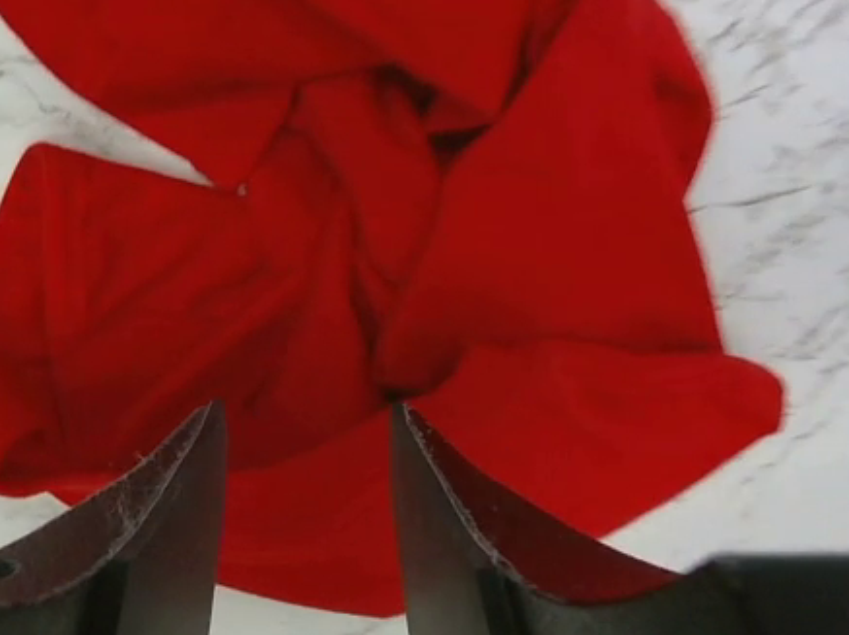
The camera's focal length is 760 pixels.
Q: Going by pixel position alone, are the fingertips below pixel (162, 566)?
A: No.
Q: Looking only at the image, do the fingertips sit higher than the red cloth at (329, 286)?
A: No.
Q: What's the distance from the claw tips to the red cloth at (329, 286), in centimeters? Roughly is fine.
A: I estimate 8 cm.
